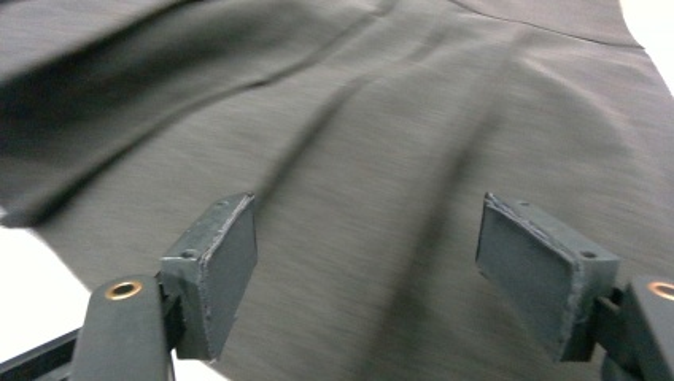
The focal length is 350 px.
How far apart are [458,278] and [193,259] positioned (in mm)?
123

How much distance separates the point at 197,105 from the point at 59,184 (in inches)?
3.27

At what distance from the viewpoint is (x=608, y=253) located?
67mm

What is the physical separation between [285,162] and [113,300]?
13.4 cm

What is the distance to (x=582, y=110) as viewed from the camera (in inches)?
8.83

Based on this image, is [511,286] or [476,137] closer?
[511,286]

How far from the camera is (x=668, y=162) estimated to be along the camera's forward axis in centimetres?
19.9

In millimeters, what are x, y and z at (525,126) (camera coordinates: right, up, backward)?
(118, 40, -214)

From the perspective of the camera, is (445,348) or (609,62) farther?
(609,62)

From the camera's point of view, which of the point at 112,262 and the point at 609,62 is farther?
the point at 609,62

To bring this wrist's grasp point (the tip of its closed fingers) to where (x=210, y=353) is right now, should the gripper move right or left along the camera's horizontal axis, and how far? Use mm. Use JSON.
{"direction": "left", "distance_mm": 35}

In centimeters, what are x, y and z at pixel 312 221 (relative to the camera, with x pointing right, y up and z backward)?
(-1.2, -1.5, -17.0)

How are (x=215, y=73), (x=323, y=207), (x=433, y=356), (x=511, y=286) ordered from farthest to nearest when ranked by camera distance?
(x=215, y=73), (x=323, y=207), (x=433, y=356), (x=511, y=286)

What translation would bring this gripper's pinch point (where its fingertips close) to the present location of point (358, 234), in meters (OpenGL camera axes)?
(0.002, -0.015, -0.054)

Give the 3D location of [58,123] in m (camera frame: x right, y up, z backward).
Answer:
(-0.160, 0.039, -0.198)

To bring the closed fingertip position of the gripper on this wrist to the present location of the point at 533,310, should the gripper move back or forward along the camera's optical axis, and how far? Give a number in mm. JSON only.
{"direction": "back", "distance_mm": 35}

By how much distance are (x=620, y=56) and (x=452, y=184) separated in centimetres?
20.1

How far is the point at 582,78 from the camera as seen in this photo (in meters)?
0.24

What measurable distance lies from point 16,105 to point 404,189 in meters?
0.22

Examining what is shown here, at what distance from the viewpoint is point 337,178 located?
0.609ft

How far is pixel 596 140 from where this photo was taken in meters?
0.21

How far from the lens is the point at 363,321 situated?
0.467 ft

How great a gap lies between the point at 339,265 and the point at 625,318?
10.9 centimetres

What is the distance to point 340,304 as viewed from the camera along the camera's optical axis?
0.480 ft

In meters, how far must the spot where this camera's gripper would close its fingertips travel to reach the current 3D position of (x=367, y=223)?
0.06

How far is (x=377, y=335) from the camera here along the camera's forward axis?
139 millimetres

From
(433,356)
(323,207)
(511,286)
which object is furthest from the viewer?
(323,207)
